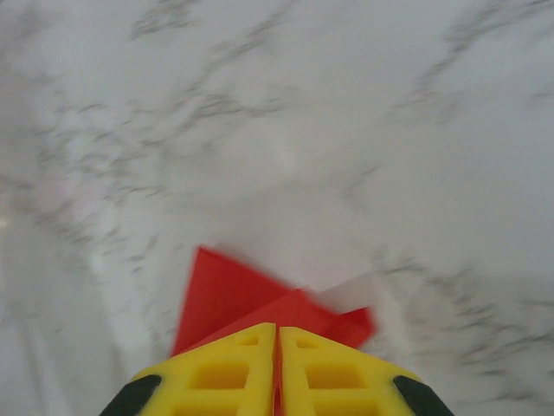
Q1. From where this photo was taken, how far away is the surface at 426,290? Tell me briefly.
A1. 112 mm.

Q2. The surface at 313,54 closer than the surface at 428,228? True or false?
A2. false

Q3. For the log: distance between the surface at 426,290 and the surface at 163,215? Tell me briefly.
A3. I get 139 mm.

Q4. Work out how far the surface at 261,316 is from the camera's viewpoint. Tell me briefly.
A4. The surface at 261,316 sits about 134 mm away.

